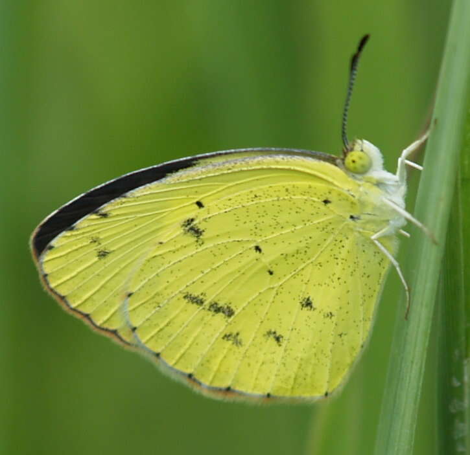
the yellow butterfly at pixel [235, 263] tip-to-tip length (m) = 0.022
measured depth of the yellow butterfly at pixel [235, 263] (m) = 0.055
